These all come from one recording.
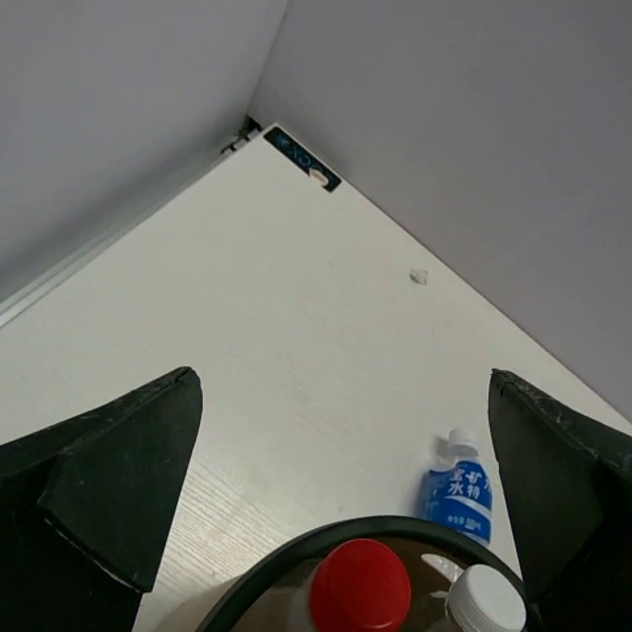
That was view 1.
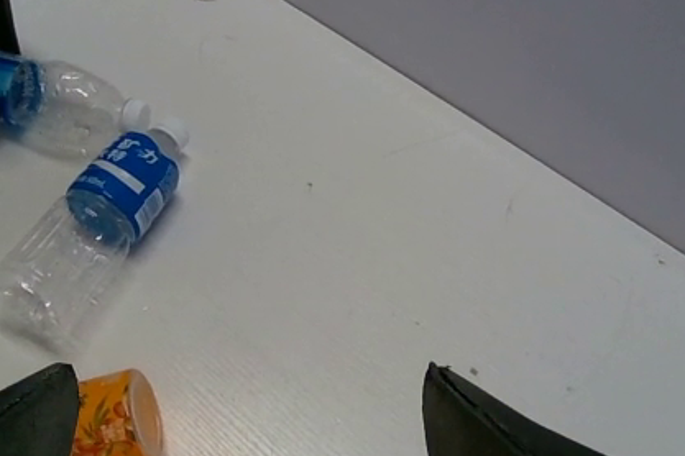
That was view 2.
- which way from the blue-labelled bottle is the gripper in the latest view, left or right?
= right
